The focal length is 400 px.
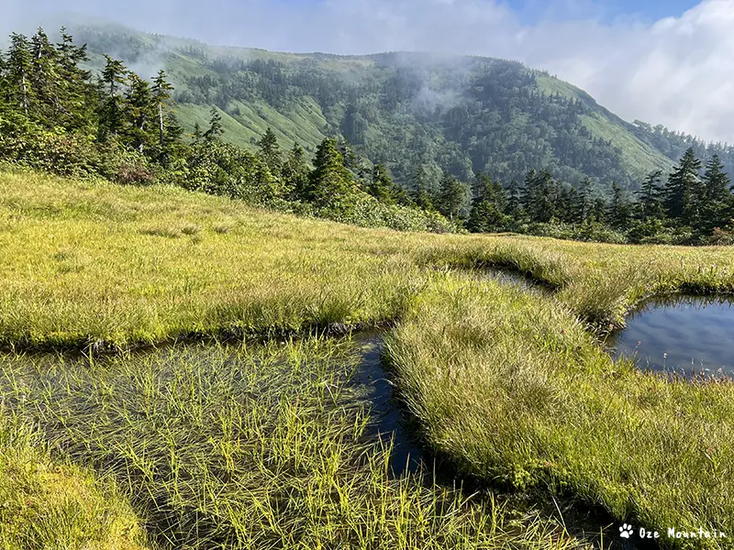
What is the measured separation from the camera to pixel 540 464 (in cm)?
351

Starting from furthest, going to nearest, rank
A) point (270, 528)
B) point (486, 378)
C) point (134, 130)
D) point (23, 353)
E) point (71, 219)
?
point (134, 130) → point (71, 219) → point (23, 353) → point (486, 378) → point (270, 528)

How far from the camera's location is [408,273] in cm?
1000

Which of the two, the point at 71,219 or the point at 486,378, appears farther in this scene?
the point at 71,219

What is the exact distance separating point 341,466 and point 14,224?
13790 mm

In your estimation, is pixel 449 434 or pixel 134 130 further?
pixel 134 130

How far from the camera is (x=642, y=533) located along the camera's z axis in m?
2.98

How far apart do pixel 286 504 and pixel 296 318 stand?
4.01m

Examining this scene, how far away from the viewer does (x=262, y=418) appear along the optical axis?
4361 millimetres

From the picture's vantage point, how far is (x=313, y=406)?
4667mm

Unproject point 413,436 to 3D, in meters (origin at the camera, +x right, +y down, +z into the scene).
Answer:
(0.50, 1.73, 4.34)

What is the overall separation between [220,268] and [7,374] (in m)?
5.00

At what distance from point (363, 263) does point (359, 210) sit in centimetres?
2732

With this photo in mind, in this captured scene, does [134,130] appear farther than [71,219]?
Yes

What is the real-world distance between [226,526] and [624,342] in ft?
23.6

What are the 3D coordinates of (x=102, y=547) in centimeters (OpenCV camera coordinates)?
(-178, 184, 272)

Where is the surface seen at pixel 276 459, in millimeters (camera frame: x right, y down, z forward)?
(-829, 1699, 3719)

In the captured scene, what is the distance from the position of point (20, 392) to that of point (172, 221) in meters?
12.3

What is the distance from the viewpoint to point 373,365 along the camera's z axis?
5961mm

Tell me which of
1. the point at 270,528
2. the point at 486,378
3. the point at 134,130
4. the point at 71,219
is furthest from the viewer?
the point at 134,130

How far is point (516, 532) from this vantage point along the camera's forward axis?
9.98 ft

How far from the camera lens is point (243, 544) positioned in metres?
2.91

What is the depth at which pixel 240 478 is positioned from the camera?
3.45m
